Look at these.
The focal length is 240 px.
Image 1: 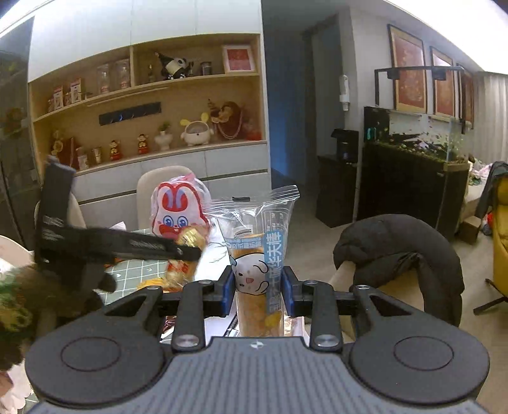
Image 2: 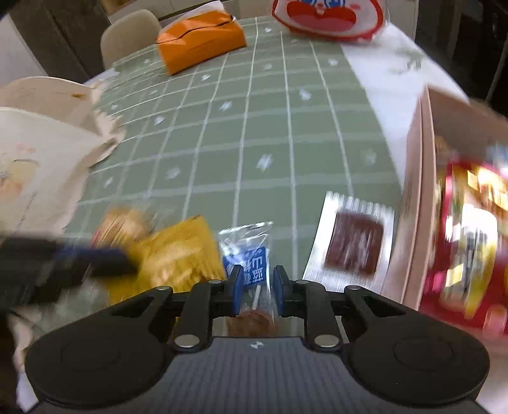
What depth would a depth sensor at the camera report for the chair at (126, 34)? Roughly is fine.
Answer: 0.8 m
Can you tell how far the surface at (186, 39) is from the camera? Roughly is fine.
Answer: 0.3 m
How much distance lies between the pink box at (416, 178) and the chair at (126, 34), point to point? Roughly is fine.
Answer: 1.4 m
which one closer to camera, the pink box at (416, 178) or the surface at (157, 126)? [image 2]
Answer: The pink box at (416, 178)
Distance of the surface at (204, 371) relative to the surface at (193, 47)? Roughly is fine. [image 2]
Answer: 0.4 m
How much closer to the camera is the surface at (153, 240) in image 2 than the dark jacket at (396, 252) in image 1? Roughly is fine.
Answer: 0.4 m
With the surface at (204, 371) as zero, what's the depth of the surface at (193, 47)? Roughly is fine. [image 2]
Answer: 0.3 m
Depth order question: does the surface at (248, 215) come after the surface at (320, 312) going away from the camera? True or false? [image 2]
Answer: True
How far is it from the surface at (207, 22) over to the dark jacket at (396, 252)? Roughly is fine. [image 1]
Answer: 1.6 m
